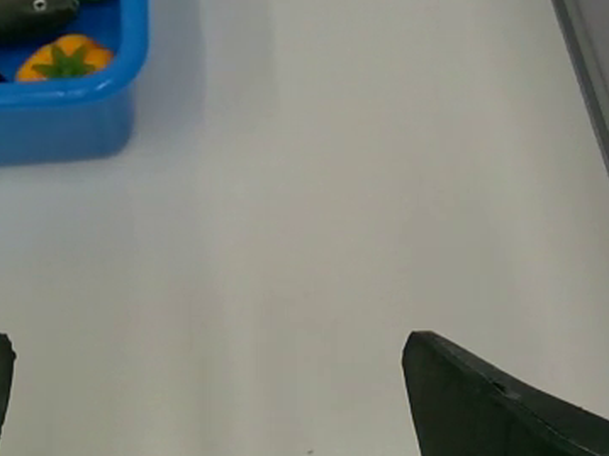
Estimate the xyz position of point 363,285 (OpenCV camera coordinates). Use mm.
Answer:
(40, 40, 471)

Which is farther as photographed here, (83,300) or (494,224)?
(494,224)

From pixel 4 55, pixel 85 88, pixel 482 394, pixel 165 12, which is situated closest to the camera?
pixel 482 394

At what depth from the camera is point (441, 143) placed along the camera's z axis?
0.522m

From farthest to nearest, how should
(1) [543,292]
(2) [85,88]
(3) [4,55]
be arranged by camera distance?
(3) [4,55] > (1) [543,292] > (2) [85,88]

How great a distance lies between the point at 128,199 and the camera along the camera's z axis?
48.7 centimetres

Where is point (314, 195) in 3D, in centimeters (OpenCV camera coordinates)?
(0.7, -2.3, 49.8)

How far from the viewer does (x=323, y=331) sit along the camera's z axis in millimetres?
455

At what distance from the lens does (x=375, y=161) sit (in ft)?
1.680

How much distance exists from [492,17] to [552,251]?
21.0 centimetres

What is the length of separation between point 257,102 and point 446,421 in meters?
0.430

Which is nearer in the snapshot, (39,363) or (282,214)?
(39,363)

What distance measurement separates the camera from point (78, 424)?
418mm

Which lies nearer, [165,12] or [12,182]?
[12,182]

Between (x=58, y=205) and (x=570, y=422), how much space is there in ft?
1.463

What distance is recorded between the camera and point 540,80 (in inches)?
21.69

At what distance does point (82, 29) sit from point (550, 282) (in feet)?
1.337

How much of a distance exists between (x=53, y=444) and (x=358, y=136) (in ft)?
1.026

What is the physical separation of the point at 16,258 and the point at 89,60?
15.2cm

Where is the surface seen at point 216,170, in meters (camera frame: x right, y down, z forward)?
(-0.067, -0.043, 0.502)

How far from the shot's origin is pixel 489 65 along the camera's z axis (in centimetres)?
55.5

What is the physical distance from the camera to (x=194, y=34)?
554mm

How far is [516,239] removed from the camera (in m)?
0.492
